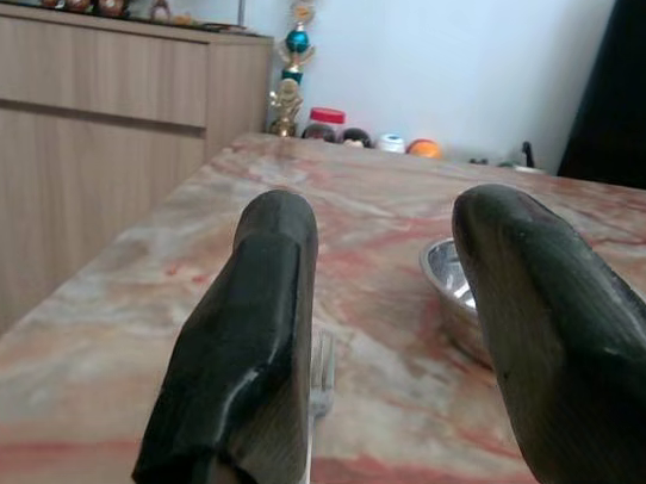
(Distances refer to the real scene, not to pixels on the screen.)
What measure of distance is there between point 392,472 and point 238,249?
180 mm

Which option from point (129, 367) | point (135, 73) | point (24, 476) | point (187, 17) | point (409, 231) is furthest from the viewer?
point (187, 17)

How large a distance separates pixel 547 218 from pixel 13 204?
1125 millimetres

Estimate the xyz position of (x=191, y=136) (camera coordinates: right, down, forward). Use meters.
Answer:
(-0.245, -0.196, 0.888)

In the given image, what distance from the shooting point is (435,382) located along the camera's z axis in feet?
0.92

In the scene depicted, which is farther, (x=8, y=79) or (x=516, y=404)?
(x=8, y=79)

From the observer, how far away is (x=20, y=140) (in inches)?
36.14

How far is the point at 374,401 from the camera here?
0.853 feet

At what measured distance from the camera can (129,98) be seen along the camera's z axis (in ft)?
2.84

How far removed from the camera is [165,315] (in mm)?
311

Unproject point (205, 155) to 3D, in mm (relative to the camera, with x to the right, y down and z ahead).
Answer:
(-222, -163, 905)

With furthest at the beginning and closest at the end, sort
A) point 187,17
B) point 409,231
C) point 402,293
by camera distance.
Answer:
point 187,17 > point 409,231 > point 402,293

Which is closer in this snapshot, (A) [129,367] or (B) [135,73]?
(A) [129,367]

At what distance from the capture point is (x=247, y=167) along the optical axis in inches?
25.71

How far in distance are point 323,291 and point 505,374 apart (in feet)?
0.93

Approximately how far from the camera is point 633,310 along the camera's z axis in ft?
0.20

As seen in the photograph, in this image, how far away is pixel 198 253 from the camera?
396 millimetres

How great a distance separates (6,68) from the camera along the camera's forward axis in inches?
33.85

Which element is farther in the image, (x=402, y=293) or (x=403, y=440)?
(x=402, y=293)

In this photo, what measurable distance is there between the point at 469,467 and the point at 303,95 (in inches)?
50.95

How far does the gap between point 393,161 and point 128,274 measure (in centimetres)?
53.7

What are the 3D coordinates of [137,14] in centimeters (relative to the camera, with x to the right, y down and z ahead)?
(-41.8, -51.2, 106.6)

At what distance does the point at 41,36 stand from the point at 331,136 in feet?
2.28
